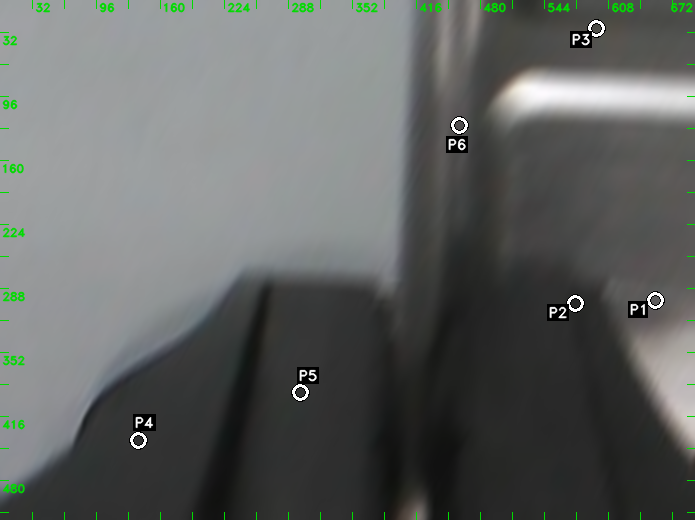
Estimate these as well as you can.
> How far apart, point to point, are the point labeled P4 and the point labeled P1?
7 centimetres.
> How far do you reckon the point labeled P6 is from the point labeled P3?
2 centimetres.
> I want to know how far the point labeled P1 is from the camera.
14 centimetres.
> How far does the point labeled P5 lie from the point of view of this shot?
10 centimetres.
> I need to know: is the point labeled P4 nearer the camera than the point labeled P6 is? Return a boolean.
True
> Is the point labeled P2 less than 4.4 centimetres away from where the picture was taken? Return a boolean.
False
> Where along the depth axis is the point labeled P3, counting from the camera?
13 centimetres.
